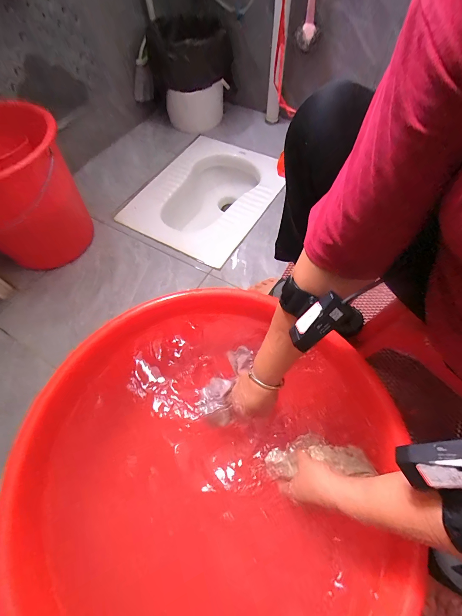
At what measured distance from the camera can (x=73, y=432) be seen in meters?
0.433

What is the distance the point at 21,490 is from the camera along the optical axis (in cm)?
37.3

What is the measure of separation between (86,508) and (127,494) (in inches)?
2.23

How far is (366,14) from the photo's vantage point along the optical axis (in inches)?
31.66

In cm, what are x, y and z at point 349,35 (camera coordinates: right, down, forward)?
(36.7, -84.1, 83.8)

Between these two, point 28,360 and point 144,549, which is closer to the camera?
point 144,549

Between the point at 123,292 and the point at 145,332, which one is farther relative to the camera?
the point at 123,292

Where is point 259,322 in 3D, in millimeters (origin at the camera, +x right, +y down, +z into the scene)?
(55, 27, 516)

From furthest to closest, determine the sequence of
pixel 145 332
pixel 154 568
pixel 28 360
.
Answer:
pixel 28 360 → pixel 145 332 → pixel 154 568

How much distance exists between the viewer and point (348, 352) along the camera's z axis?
45.7 cm

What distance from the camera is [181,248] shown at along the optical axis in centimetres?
80.6

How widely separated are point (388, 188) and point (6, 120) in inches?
34.04

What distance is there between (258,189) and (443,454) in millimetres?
844

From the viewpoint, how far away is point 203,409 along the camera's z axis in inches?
17.44

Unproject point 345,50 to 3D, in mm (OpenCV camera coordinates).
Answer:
(367, -823, 867)

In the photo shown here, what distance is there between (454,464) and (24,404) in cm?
73.2

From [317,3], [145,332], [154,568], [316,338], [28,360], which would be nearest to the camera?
[316,338]

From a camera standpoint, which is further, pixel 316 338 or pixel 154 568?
pixel 154 568

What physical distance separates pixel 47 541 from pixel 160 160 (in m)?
1.060

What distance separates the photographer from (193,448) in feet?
1.370

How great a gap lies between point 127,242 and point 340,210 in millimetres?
701

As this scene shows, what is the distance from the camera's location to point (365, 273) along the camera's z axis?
0.940 feet

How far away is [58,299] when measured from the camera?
72.3 cm
